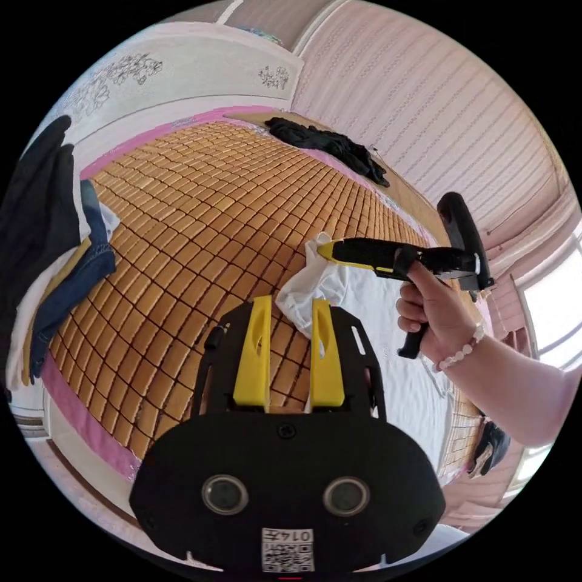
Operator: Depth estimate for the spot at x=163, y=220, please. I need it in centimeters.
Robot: 22.6 cm
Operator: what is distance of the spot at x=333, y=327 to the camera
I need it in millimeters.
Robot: 93 mm
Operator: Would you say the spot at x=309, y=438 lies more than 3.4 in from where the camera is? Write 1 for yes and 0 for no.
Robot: 0
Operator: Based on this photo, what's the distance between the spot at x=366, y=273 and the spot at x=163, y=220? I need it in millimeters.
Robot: 398 mm
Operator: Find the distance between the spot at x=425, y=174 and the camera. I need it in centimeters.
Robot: 104.8 cm
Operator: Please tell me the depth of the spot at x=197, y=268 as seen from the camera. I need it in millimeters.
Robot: 221 mm
